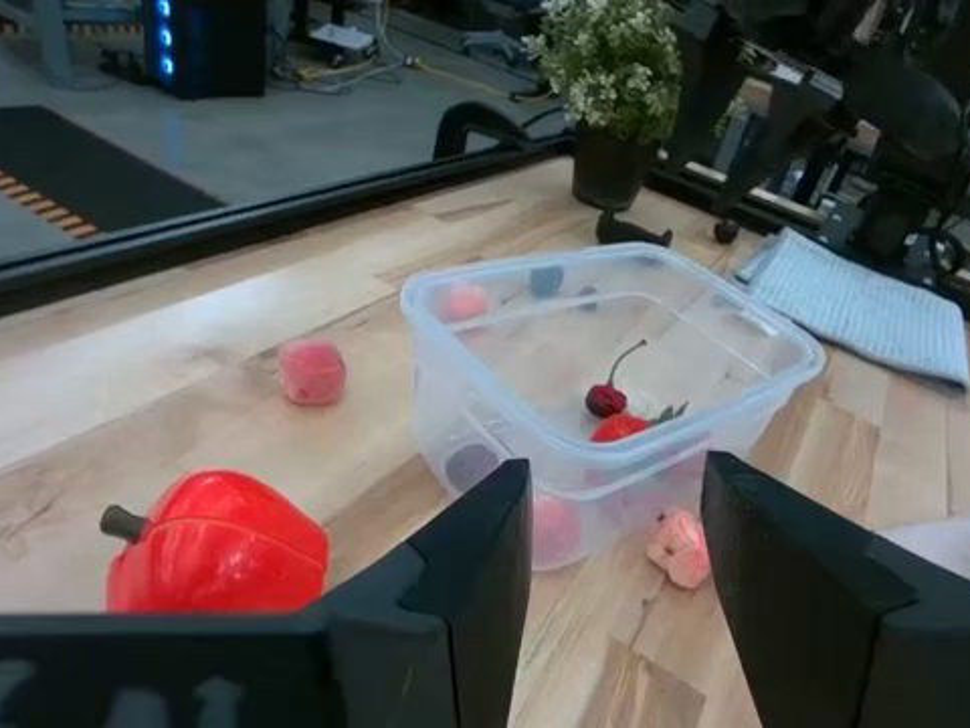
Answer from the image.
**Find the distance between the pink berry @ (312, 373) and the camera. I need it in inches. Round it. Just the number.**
12

